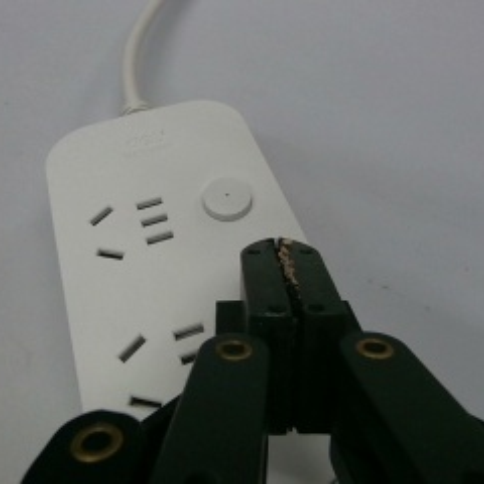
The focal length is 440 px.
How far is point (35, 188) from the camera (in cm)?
16.8
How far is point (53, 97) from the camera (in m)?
0.195
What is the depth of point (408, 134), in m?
0.181
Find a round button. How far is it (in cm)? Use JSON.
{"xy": [226, 196], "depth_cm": 12.7}
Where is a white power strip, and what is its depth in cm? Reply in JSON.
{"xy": [168, 198], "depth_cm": 12.8}
